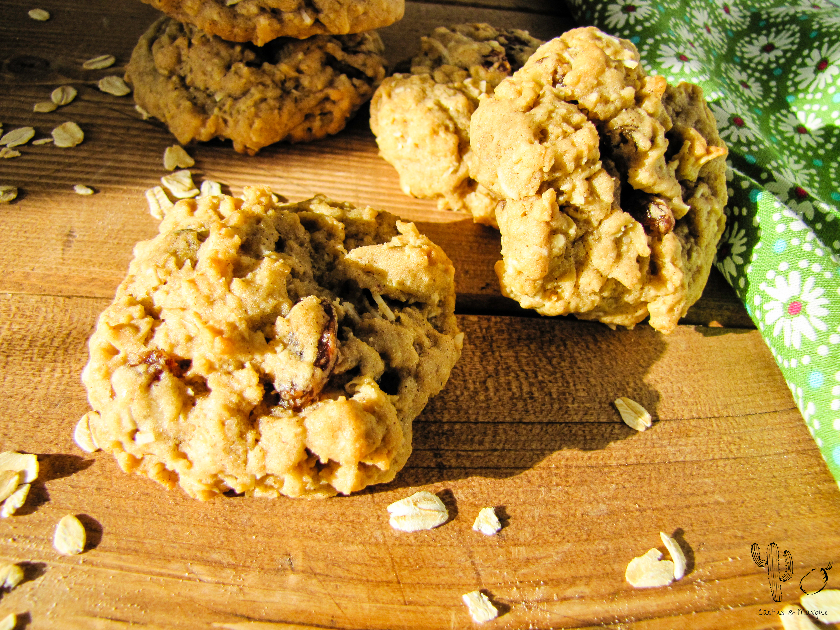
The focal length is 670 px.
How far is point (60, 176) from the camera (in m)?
0.161
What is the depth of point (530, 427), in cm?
13.9
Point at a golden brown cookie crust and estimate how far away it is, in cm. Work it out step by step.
Pixel: (271, 348)
Edge pixels: (89, 395), (452, 298)
Size in the image = sqrt((452 - 89)^2 + (395 - 298)^2) = 376 px
True size: about 6.2 cm
Distance from the camera = focal length * true size / size in the image = 670 * 6.2 / 376 = 11.0 cm
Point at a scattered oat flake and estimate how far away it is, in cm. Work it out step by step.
Pixel: (418, 512)
Edge pixels: (390, 516), (446, 509)
Size in the image = sqrt((446 - 390)^2 + (516 - 509)^2) = 56 px
True size: about 1.0 cm
Distance from the camera = focal length * true size / size in the image = 670 * 1.0 / 56 = 12.0 cm
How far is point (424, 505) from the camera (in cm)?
12.6
